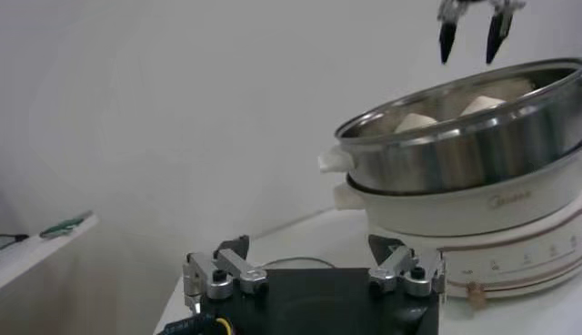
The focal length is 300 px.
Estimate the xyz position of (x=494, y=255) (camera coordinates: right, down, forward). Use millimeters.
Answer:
(211, 89, 312)

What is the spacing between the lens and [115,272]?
0.74 m

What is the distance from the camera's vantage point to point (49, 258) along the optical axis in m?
0.72

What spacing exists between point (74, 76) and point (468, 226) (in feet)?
2.58

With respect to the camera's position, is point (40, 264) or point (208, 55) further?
point (40, 264)

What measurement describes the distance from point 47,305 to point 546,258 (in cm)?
101.6

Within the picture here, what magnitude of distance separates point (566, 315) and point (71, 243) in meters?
0.92

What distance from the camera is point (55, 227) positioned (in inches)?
20.75

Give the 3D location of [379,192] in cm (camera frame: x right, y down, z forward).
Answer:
(10.4, 2.7, 36.3)

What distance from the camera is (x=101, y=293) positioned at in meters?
0.75

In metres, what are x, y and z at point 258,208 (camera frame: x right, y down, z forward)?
(-0.087, 0.093, 0.740)

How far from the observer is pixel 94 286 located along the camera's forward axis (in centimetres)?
74.6

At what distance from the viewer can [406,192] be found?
0.33 metres

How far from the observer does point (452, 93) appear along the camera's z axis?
1.641 ft

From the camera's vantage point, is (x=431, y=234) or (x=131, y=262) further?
(x=131, y=262)

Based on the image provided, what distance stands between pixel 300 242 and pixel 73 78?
609mm

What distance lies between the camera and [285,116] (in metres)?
0.70

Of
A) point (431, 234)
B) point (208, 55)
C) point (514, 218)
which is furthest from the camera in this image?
point (208, 55)

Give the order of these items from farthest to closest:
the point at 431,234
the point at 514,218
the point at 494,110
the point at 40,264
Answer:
the point at 40,264, the point at 431,234, the point at 514,218, the point at 494,110

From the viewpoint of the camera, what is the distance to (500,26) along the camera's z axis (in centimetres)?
38.5

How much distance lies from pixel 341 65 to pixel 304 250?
0.42m

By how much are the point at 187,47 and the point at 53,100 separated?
0.32 metres

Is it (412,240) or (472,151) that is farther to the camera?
(412,240)
